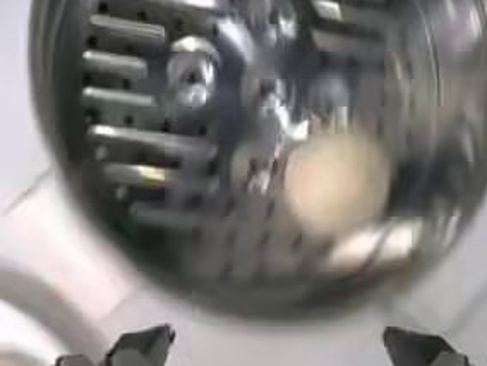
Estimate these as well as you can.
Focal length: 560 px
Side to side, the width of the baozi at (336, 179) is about 7.9 cm.
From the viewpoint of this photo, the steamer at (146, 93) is 38.4 cm away.
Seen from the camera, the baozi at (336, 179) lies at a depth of 40.5 cm.
